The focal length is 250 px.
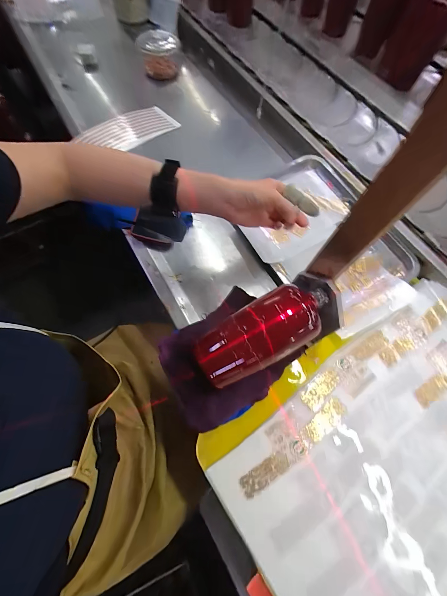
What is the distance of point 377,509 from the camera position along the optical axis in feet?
1.075

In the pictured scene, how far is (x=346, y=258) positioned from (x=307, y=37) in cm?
98.8

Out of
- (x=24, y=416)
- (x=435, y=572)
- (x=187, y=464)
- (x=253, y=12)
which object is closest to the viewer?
(x=24, y=416)

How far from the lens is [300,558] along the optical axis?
0.310 metres

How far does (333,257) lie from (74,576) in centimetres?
53.0

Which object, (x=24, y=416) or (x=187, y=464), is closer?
(x=24, y=416)

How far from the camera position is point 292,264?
19.28 inches

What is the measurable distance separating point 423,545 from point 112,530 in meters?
0.414

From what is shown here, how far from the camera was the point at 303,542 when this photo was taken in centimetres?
31.7

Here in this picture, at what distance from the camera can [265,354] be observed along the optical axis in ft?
1.051

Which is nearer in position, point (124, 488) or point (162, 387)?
point (124, 488)

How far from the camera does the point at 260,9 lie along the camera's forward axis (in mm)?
743

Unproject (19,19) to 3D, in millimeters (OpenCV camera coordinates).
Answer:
(-606, -829, 745)

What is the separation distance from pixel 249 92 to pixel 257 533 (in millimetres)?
889

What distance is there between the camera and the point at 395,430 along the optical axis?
1.233 ft

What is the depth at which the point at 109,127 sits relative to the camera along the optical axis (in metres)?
0.789

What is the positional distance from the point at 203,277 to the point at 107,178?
0.742 feet

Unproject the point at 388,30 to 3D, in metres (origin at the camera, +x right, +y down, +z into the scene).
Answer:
(0.475, -0.770, 0.721)

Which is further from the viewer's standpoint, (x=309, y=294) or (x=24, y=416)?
(x=309, y=294)

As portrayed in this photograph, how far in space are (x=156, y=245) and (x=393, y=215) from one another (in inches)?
15.45

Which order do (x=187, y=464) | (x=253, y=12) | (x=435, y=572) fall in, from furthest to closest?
(x=253, y=12)
(x=187, y=464)
(x=435, y=572)

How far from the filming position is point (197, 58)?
0.716 metres

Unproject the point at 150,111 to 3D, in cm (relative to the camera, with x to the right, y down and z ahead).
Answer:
(-19.7, -50.0, 66.9)
